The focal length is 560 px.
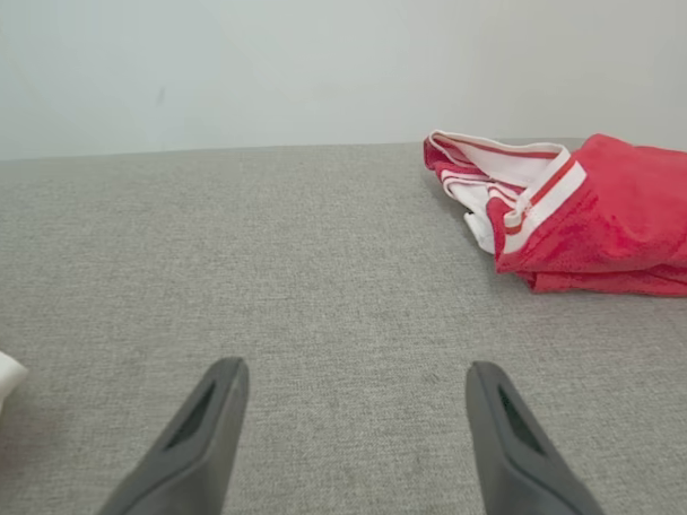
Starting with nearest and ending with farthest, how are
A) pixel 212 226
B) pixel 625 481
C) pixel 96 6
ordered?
pixel 625 481 → pixel 212 226 → pixel 96 6

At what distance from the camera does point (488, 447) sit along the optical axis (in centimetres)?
9.0

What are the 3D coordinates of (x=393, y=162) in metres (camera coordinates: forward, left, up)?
(0.392, -0.035, 0.066)

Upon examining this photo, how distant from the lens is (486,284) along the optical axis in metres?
0.26

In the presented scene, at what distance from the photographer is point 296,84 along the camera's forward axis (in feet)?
2.04

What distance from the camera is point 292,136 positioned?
0.65m

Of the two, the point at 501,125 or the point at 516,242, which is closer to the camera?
the point at 516,242

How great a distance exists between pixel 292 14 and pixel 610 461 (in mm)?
533

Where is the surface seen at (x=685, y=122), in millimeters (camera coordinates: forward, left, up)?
(709, -442, 175)

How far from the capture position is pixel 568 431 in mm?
194

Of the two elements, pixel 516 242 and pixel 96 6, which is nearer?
pixel 516 242

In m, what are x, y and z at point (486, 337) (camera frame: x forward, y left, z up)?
(0.232, -0.060, -0.034)

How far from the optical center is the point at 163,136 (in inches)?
25.07

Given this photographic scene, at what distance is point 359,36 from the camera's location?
60.5 centimetres

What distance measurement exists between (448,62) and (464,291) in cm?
44.2

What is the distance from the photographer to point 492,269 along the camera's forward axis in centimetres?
27.2

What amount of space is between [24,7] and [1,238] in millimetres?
378

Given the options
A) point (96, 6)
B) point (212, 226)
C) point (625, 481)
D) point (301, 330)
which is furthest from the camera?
point (96, 6)

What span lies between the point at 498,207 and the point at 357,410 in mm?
122

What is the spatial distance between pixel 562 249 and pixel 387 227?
0.10 meters

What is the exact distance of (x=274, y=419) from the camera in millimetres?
194

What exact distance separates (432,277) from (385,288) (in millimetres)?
25

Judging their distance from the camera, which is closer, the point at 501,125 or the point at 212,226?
the point at 212,226
